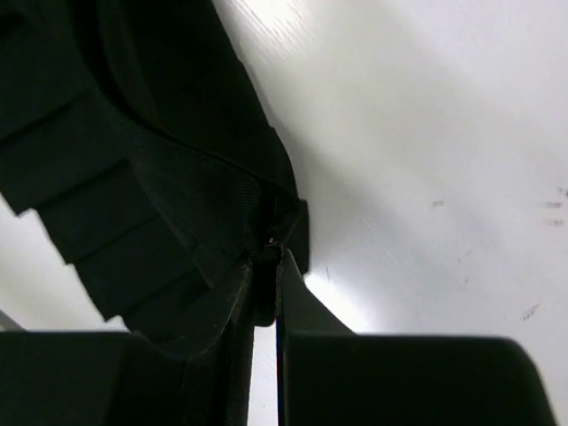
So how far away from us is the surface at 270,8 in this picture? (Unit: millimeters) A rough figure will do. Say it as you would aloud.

Two hundred seventy-eight millimetres.

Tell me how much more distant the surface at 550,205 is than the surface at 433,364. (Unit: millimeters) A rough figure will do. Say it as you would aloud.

Two hundred seventy millimetres.

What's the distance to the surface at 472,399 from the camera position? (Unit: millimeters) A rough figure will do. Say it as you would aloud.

Thirty-one millimetres.

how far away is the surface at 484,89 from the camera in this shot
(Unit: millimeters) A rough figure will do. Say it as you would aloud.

Two hundred eighty-two millimetres.

